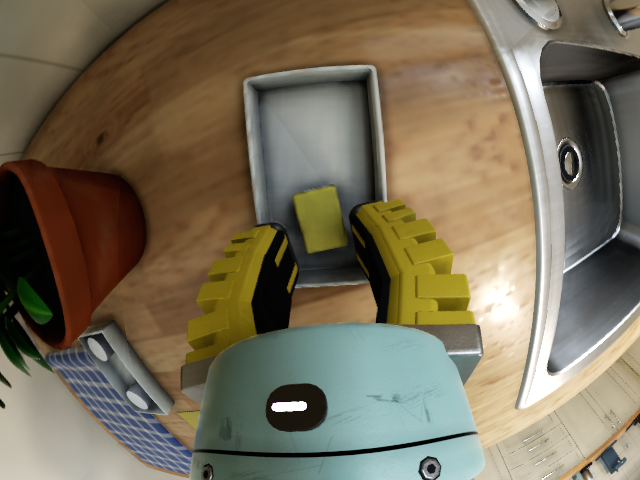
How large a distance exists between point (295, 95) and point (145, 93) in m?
0.114

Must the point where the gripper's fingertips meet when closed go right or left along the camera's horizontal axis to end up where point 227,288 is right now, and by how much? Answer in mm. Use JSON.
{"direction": "left", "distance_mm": 34}

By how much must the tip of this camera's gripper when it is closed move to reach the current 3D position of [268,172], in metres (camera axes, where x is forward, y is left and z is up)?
(0.028, 0.032, 0.046)

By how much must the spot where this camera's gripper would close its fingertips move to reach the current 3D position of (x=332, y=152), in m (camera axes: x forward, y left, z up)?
(0.023, -0.006, 0.056)

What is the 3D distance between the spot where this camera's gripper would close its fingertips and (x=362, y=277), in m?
0.039

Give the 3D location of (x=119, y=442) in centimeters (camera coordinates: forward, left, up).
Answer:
(31.2, 44.0, -44.4)

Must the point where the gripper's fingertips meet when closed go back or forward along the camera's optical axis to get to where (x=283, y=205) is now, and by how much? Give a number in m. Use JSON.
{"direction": "forward", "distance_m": 0.034}

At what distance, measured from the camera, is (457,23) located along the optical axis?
0.368 ft

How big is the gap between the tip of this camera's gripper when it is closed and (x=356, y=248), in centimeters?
1.6

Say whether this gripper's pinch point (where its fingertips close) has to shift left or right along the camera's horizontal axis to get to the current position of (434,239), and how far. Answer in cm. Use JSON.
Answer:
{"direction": "right", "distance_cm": 4.0}

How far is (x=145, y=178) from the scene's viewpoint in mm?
152

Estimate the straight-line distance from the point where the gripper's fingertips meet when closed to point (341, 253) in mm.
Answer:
42

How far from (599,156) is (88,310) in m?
0.717

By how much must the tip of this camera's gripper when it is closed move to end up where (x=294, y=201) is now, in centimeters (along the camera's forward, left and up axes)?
(1.7, 1.5, 2.6)

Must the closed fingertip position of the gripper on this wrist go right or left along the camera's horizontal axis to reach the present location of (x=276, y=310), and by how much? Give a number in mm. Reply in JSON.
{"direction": "left", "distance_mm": 18}

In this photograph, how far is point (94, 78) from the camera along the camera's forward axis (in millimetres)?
127

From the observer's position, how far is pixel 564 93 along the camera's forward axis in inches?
9.61

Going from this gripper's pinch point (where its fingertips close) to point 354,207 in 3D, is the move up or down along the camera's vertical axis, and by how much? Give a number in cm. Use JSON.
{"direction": "up", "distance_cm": 2.0}

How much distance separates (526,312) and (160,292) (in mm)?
315

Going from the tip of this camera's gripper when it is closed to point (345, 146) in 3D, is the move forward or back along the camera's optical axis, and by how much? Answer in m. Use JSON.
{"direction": "forward", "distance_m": 0.022}
